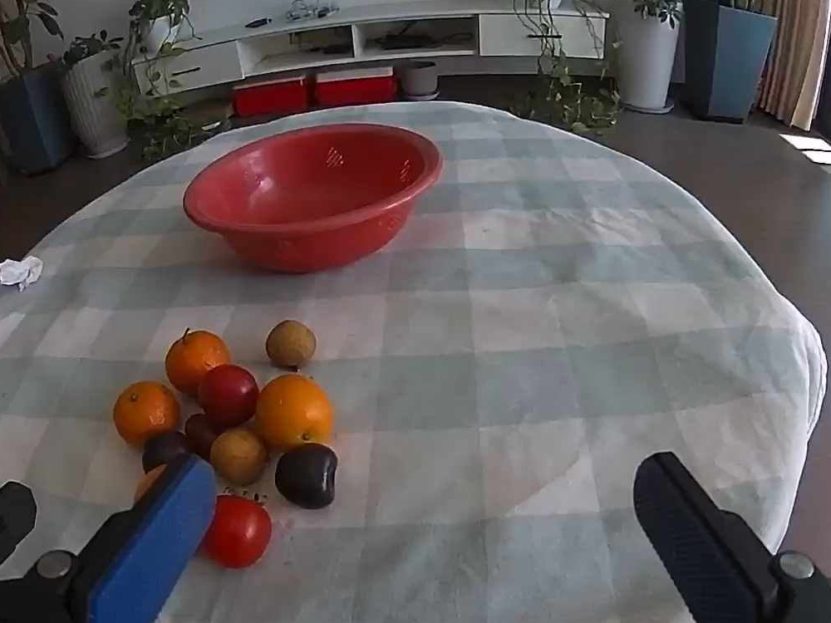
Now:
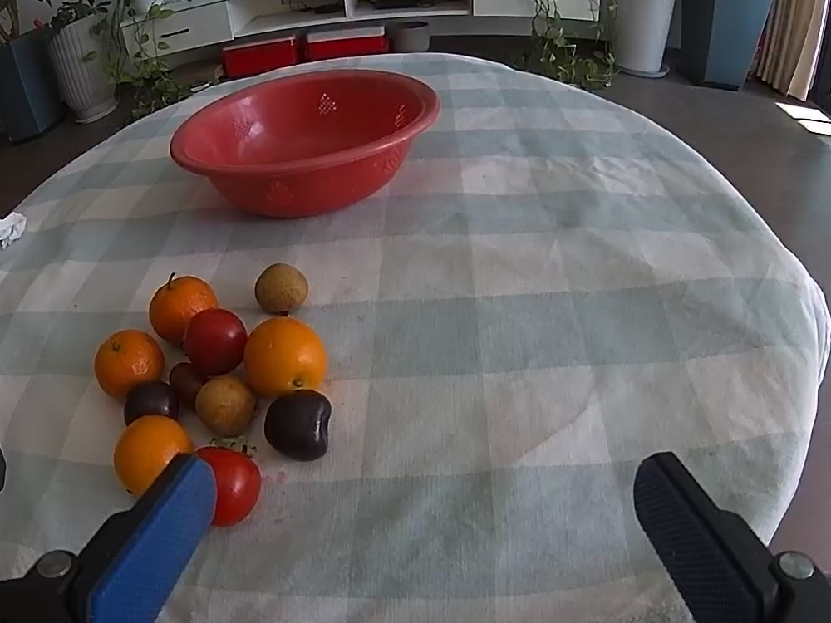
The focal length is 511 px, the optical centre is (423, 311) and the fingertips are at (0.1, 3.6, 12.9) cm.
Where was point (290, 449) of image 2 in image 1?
[299, 499]
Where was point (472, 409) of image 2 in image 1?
[469, 461]
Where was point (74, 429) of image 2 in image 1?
[93, 473]
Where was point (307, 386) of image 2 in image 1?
[314, 440]
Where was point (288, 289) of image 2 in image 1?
[297, 345]
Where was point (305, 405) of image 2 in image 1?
[313, 458]
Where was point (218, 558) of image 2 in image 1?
[231, 598]
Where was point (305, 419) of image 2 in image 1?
[313, 471]
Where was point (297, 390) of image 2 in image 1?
[306, 444]
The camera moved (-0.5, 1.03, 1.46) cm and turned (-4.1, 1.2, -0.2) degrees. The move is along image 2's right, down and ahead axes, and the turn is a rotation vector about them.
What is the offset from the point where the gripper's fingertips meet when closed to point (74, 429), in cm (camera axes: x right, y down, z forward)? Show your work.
In image 1: (93, 473)
Lens distortion: too large to triangulate
Estimated depth ~ 21.7 cm
Right of the camera ~ -18.3 cm
Down from the camera ~ 6.2 cm
From the fingertips = (right, down, depth) - fingertips = (-18.3, 6.2, 21.7) - (0.1, 3.6, 12.9) = (-18.4, 2.6, 8.8) cm
Between the fingers? no
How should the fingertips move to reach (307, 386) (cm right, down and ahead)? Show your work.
In image 1: (314, 440)
Lens distortion: too large to triangulate
Estimated depth ~ 21.2 cm
Right of the camera = (x - centre x) * depth / focal length = (307 - 423) * 21.2 / 511 = -4.8 cm
Down from the camera = (y - centre y) * depth / focal length = (386 - 311) * 21.2 / 511 = 3.1 cm
From the fingertips = (right, down, depth) - fingertips = (-4.8, 3.1, 21.2) - (0.1, 3.6, 12.9) = (-4.9, -0.5, 8.3) cm
Between the fingers? no
